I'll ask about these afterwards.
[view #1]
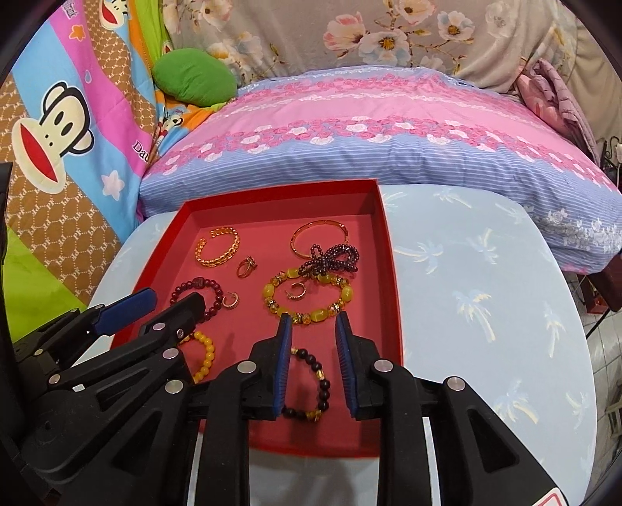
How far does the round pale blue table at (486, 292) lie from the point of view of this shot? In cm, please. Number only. 18
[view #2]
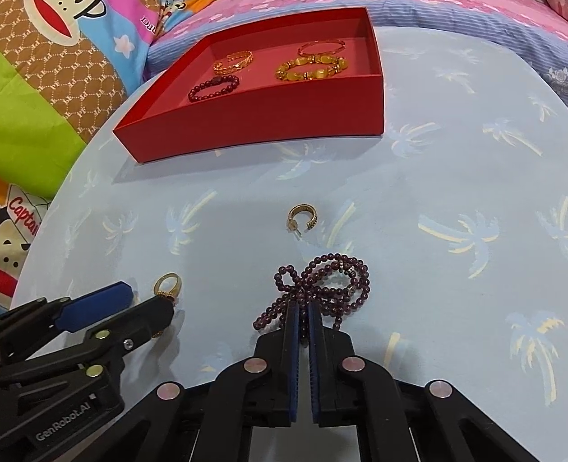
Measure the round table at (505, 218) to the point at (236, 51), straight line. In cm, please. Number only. 41
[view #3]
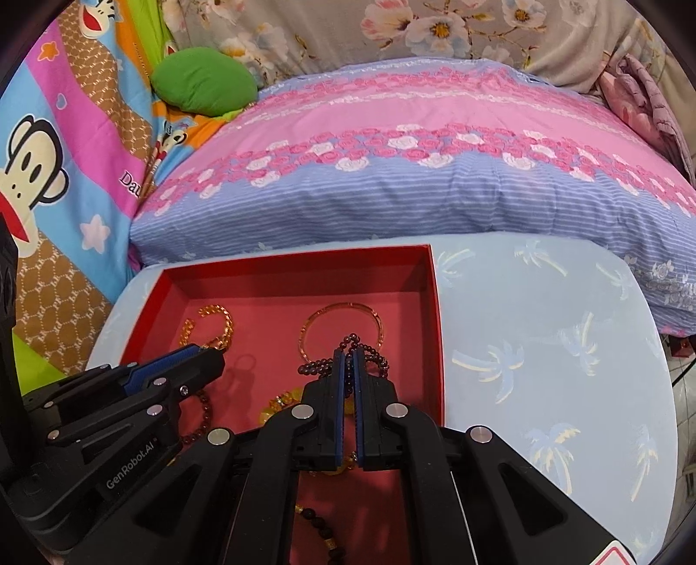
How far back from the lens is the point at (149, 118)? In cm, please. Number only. 39
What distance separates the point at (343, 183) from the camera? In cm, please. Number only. 26
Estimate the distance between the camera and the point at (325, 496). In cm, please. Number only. 13
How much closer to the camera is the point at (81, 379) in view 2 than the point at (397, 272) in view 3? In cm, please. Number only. 12
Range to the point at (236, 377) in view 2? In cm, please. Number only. 7
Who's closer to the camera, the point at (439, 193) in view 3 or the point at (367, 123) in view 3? point at (439, 193) in view 3
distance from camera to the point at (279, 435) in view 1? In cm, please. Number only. 14
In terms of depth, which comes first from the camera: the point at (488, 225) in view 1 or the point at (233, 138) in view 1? point at (488, 225) in view 1
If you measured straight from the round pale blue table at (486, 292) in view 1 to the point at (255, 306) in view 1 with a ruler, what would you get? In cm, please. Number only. 22
